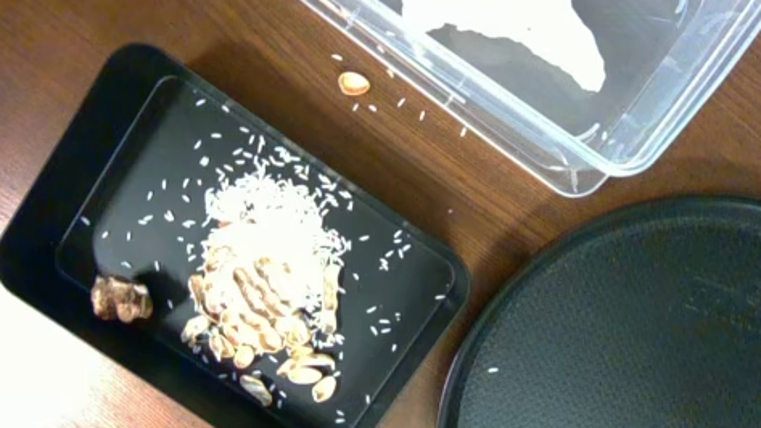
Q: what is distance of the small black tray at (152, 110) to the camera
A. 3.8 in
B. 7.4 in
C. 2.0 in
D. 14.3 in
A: D
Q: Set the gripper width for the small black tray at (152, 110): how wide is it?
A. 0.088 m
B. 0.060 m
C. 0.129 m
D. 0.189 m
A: D
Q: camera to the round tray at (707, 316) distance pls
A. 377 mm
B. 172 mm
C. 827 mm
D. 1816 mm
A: A
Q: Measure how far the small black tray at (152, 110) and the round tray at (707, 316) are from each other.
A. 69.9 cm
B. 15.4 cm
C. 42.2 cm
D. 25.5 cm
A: C
